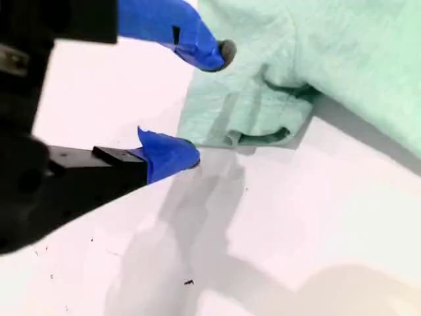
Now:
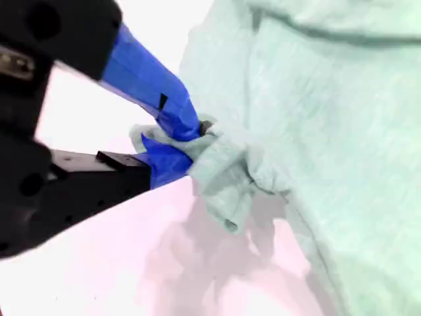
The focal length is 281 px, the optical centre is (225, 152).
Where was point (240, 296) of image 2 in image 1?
[278, 293]
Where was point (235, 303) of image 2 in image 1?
[271, 303]
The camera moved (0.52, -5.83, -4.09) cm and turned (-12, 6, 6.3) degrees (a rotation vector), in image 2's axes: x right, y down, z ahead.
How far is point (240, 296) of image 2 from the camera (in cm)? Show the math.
Same point in image 1: (278, 293)
Lens distortion: too large to triangulate
Estimated depth ≈ 16.9 cm
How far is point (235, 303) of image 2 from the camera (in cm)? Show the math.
Same point in image 1: (271, 303)
Lens distortion: too large to triangulate
Estimated depth ≈ 17.0 cm
